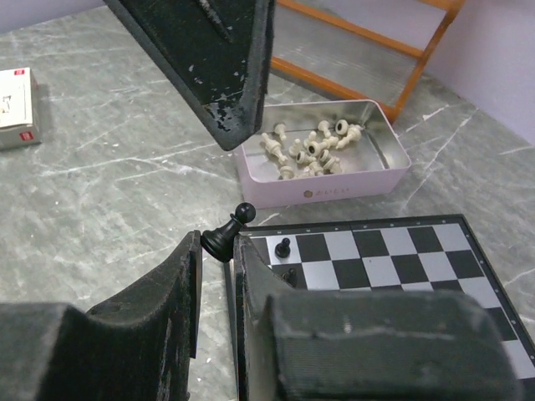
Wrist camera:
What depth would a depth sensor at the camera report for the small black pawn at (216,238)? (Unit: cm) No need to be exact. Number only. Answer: 15
